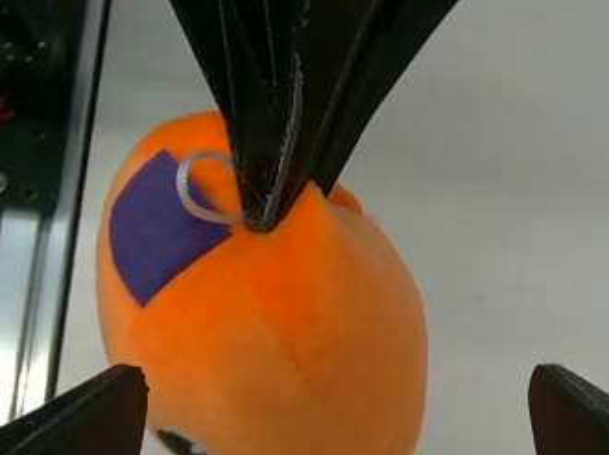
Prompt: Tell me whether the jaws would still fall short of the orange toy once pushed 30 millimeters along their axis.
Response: no

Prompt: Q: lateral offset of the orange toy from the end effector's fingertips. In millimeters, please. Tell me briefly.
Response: Looks like 13 millimeters left.

